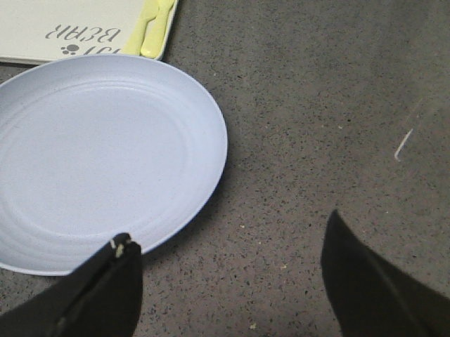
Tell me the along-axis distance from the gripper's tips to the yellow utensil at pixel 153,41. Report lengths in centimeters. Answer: 32.5 centimeters.
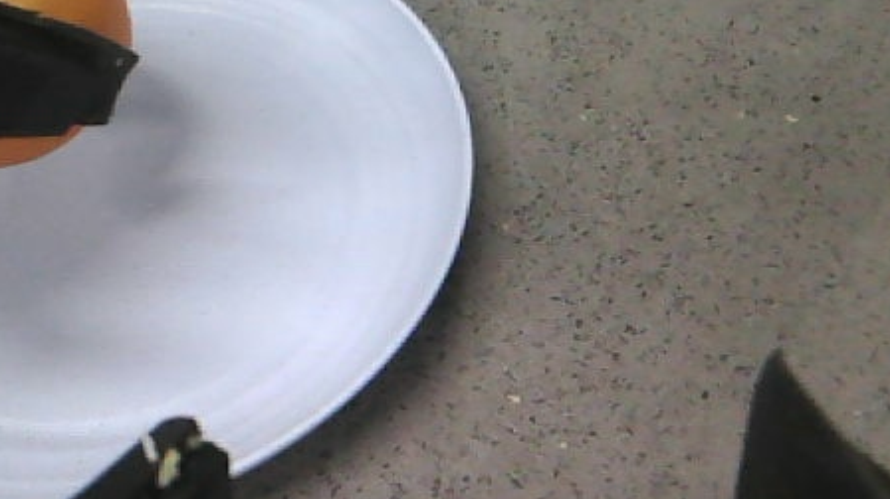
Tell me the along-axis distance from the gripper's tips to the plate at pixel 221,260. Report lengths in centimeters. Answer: 17.3 centimeters.
